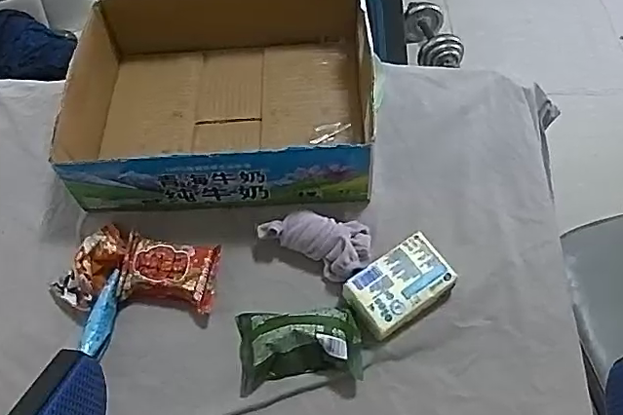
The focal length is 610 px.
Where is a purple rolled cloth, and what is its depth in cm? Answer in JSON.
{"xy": [327, 244], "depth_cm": 62.1}
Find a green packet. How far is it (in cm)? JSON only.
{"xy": [297, 346], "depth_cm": 55.0}
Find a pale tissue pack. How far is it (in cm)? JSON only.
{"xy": [400, 287], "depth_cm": 57.6}
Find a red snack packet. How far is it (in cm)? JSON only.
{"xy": [171, 273], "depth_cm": 59.3}
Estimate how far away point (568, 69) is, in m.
1.797
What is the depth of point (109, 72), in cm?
71.5
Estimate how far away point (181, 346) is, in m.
0.565
